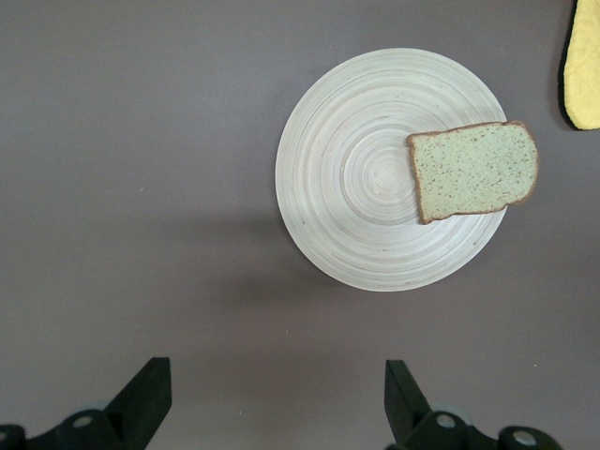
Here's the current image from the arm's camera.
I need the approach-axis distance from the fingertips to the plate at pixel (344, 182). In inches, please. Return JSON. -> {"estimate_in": 12.6}
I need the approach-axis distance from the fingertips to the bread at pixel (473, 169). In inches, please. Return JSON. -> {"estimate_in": 11.4}
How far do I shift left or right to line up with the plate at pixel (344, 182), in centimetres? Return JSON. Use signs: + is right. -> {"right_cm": 6.4}
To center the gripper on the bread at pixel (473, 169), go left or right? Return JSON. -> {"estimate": "right"}
